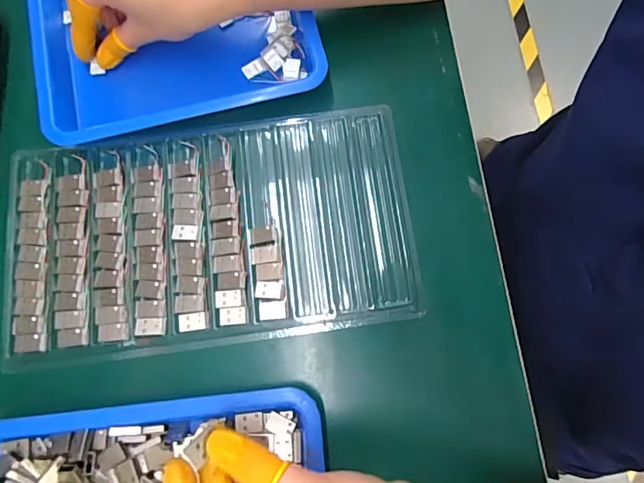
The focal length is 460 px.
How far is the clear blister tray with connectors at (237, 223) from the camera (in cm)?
33.7
